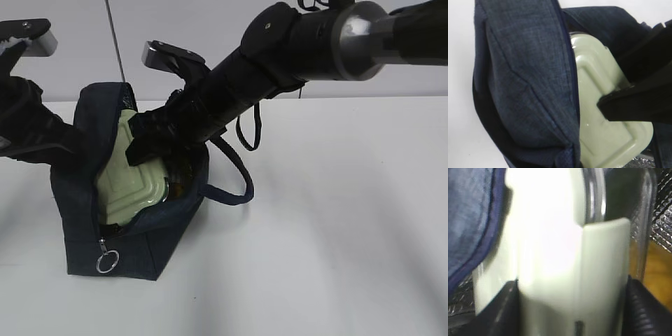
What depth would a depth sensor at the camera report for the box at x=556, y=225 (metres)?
0.091 meters

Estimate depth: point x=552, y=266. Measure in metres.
0.094 meters

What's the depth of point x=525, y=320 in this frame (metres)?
0.107 meters

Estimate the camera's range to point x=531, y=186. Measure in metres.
0.095 meters

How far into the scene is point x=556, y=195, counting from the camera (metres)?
0.089 meters

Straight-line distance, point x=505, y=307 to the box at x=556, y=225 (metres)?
0.031 meters

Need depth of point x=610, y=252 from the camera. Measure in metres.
0.093 meters

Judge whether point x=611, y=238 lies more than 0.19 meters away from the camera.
No

